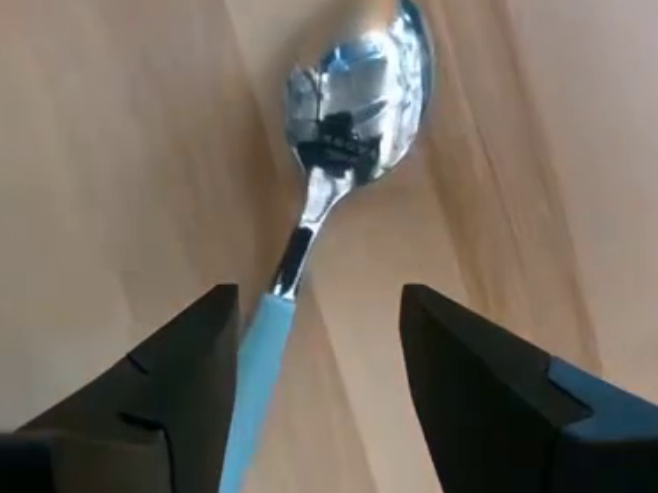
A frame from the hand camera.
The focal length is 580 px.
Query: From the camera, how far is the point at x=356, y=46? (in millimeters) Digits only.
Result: 113
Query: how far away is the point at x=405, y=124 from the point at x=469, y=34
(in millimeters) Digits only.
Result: 25
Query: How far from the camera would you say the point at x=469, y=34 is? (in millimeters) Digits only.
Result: 122
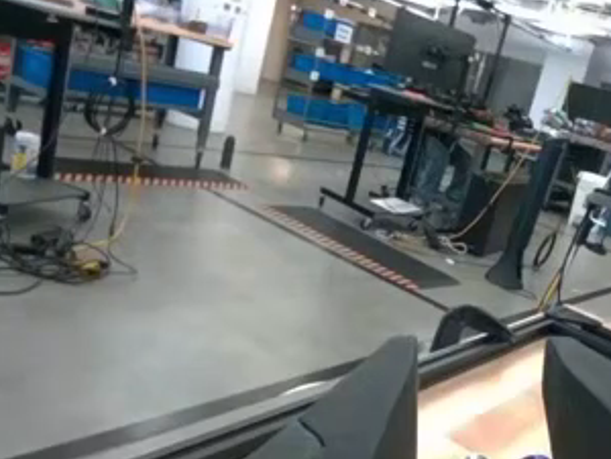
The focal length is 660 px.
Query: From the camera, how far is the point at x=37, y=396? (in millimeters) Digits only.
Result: 2093
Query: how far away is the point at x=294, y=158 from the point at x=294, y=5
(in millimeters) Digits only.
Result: 1469
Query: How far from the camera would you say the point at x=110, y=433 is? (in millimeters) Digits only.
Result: 1979
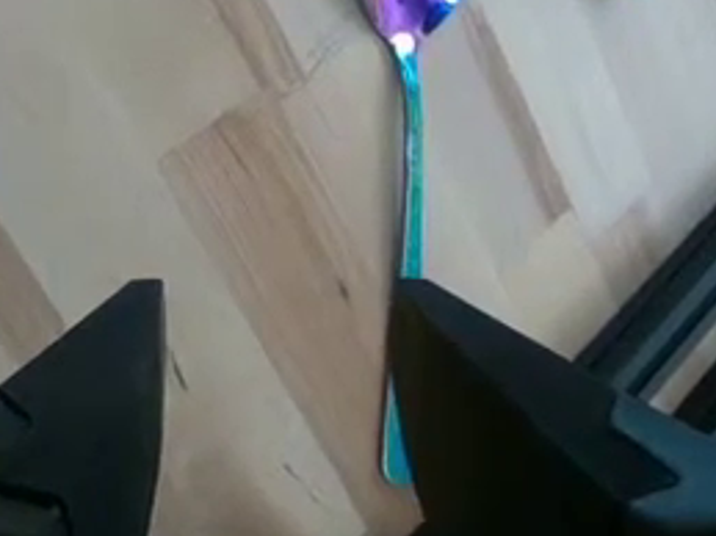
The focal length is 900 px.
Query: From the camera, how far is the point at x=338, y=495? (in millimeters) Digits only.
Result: 294
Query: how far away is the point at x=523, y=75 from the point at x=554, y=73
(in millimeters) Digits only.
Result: 15
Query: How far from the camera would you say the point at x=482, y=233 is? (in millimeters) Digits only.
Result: 321
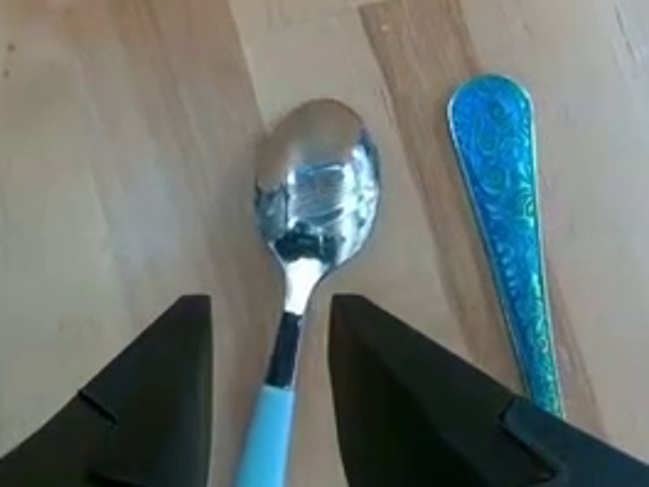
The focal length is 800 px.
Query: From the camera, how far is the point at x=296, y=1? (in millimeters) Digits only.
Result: 198
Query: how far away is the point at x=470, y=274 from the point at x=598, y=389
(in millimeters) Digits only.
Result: 40
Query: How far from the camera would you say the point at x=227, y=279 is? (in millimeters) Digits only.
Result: 194
